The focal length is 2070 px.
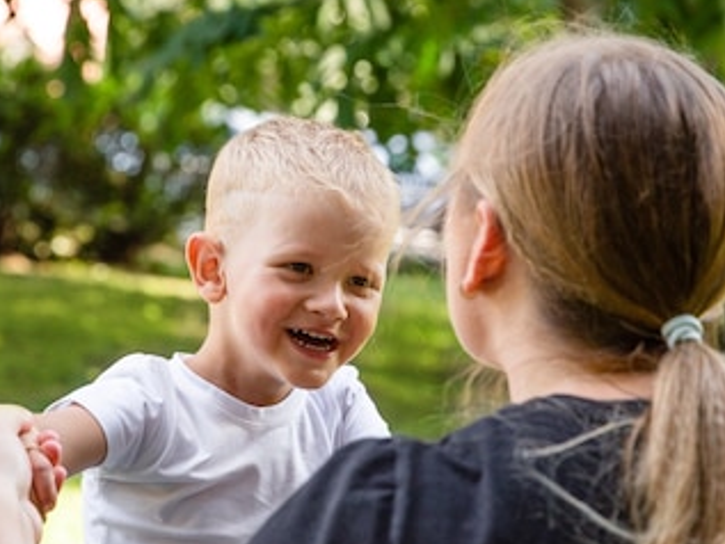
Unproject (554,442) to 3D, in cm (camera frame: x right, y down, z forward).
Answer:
(16, 14, 174)

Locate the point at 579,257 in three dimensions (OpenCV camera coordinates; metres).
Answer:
(0.19, -0.01, 1.79)

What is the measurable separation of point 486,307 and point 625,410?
178 millimetres

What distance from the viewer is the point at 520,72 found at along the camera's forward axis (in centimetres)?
190

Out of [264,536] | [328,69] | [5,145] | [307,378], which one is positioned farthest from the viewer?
[5,145]

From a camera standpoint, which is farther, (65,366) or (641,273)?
(65,366)

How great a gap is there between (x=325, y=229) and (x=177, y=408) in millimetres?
293

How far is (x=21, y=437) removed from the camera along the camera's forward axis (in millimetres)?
2007

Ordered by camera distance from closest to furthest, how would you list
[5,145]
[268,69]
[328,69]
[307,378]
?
[307,378], [328,69], [268,69], [5,145]

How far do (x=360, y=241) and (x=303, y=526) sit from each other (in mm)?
997

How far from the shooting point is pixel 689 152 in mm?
1787

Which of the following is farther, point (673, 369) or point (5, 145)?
point (5, 145)

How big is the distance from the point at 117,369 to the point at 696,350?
1.02m

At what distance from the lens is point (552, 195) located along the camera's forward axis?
1787mm

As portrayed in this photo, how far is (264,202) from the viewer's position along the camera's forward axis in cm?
265

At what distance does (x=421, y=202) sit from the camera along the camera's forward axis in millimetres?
2016

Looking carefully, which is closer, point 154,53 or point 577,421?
point 577,421

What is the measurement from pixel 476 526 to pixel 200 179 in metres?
19.2

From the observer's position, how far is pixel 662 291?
1.82 metres

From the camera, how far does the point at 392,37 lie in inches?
409

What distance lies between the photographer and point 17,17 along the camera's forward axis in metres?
10.7

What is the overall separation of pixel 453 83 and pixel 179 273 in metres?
11.6

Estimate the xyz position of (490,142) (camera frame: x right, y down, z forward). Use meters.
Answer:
(0.11, -0.12, 1.85)
